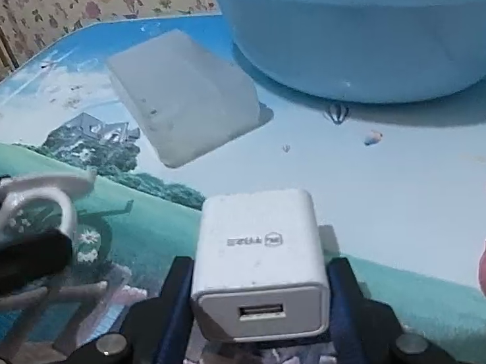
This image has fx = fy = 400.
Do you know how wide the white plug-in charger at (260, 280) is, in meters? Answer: About 0.036 meters.
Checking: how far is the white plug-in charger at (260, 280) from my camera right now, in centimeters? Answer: Maybe 10.4 centimeters.
